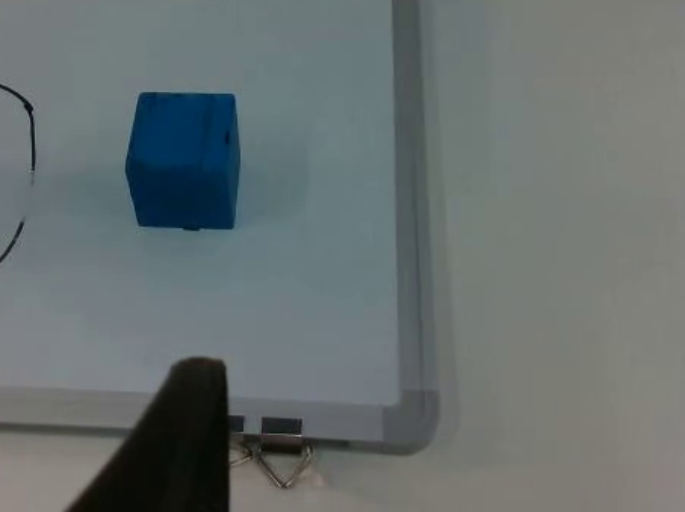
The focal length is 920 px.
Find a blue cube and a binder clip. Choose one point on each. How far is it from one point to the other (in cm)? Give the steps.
Blue cube: pixel (182, 157), depth ≈ 43.1 cm
Binder clip: pixel (275, 453), depth ≈ 39.8 cm
Gap across the image ≈ 13.6 cm
Depth gap = 43.1 - 39.8 = 3.3 cm
Straight-line distance = √(gap across the image² + depth gap²) = √(13.6² + 3.3²) = 14.0 cm
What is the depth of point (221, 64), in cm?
54.6
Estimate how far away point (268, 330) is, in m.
0.430
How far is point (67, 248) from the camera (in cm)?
46.6
